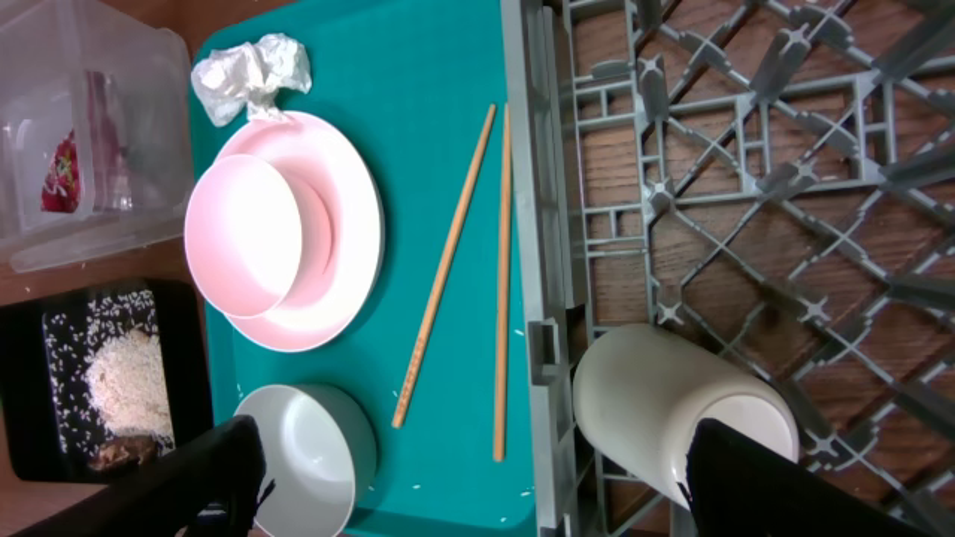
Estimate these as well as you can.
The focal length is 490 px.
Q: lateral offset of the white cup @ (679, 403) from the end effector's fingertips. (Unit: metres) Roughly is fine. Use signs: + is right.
+0.08
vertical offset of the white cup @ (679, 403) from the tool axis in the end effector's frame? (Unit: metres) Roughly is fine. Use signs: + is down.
+0.05
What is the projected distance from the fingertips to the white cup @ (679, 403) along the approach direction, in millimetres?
74
